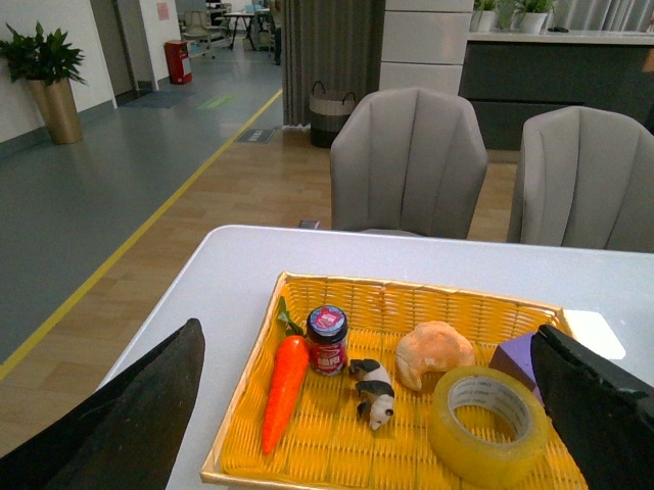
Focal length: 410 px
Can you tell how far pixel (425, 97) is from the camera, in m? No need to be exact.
approximately 1.03 m
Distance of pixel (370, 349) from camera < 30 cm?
no
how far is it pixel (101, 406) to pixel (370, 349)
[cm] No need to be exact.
approximately 49 cm
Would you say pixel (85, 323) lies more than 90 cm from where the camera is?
yes
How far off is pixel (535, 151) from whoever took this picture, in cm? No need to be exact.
approximately 96 cm
